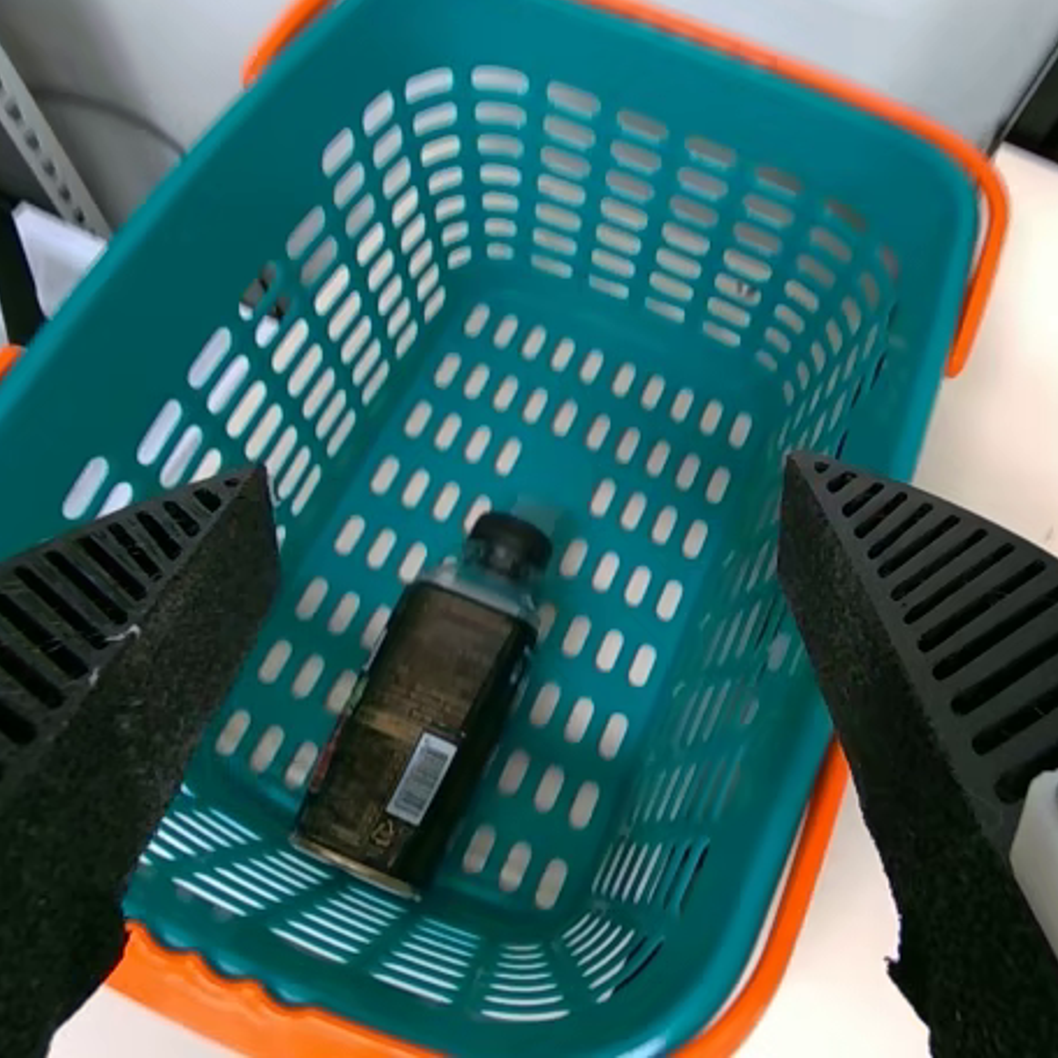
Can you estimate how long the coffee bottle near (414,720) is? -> 15.8 cm.
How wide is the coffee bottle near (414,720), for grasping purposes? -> 6.0 cm.
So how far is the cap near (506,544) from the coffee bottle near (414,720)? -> 8.9 cm.
